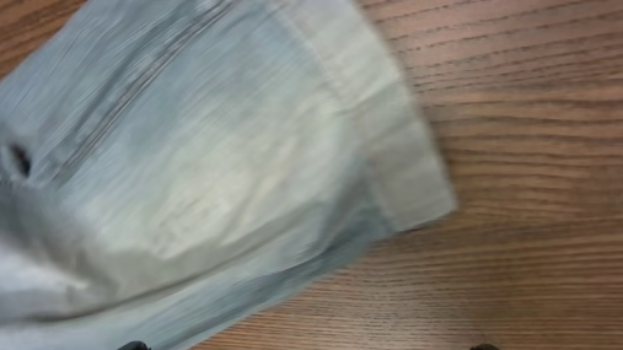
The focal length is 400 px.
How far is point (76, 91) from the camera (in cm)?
26.8
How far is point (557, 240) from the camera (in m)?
0.218
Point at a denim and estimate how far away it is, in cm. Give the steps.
Pixel: (193, 157)
Edges: (54, 37), (206, 337)
Size in the image = √((206 − 54)² + (337 − 37)²) = 336 px
True size ≈ 23.0 cm
Distance = focal length × true size ÷ size in the image = 400 × 23.0 ÷ 336 = 27.4 cm
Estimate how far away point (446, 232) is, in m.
0.232
